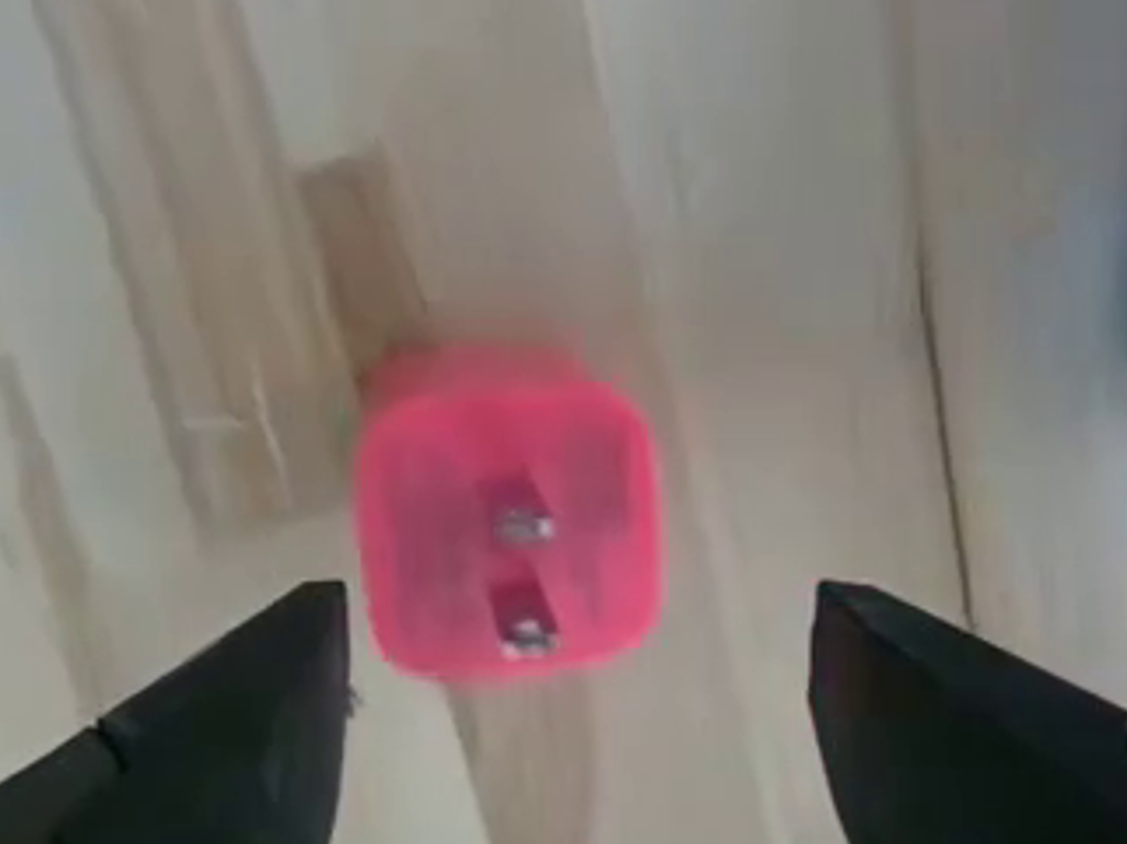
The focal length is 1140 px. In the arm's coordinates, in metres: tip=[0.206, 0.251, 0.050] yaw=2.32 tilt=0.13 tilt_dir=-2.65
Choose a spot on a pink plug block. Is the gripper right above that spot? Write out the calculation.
Pink plug block: pixel (505, 474)
Going straight down, the gripper lands at: (576, 537)
Error right in the picture ≈ -0.009 m
Error up in the picture ≈ 0.008 m
Picture right, in the arm's axes = (cos(yaw), sin(yaw)) = (cos(2.32), sin(2.32)) = (-0.681, 0.732)
Picture up, in the arm's axes = (-sin(yaw), cos(yaw)) = (-0.732, -0.681)
Move = error right × picture right + error up × picture up = -0.009 × (-0.681, 0.732) + 0.008 × (-0.732, -0.681) = (0.000, -0.012) m
Goal = tip + move = (0.206, 0.251) + (0.000, -0.012) = (0.206, 0.239) m
Length of the move = √(0.000² + (-0.012)²) = 0.012 m
Lined up (within 0.02 m)? 0.012 < 0.02, so yes
